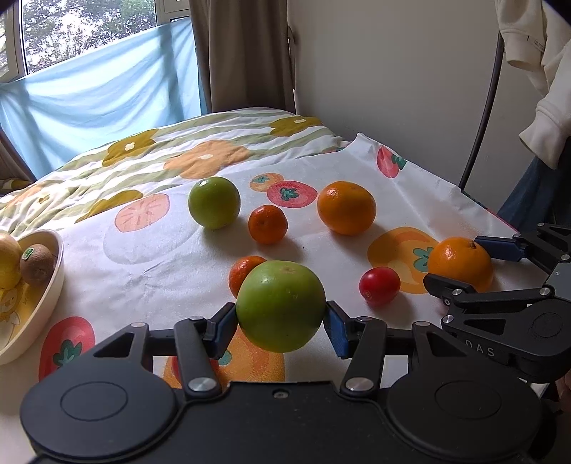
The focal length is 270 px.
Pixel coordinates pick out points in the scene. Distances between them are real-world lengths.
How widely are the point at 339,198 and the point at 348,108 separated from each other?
97.3 centimetres

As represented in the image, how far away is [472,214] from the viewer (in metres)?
0.204

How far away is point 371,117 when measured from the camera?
0.909 meters

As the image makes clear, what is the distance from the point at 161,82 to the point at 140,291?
148.3 centimetres

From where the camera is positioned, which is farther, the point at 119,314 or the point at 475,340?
the point at 119,314

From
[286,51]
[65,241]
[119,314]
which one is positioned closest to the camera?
[119,314]

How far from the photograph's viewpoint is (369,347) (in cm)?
8.0

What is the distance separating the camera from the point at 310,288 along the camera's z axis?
0.132 meters

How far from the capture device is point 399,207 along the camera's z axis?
0.291 metres

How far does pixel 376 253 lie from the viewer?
0.240m

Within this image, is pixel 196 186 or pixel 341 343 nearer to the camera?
pixel 341 343

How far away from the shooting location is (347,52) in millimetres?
840

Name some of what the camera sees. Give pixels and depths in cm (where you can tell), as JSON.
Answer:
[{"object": "striped flowered blanket", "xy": [178, 143], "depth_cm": 93.0}, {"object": "fruit-print cloth", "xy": [143, 278], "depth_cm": 22.8}, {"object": "cream bowl", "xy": [43, 314]}, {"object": "green apple", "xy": [281, 305], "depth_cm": 12.4}, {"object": "yellow fruit", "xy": [7, 259]}, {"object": "red tomato", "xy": [379, 286], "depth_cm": 18.9}]

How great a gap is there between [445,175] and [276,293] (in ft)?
2.672

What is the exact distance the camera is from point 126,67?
102.6cm

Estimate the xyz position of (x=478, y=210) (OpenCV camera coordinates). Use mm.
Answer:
(188, -35, 201)

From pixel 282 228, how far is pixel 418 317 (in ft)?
0.469

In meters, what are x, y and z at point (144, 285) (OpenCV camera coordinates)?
(-0.126, 0.035, 0.222)
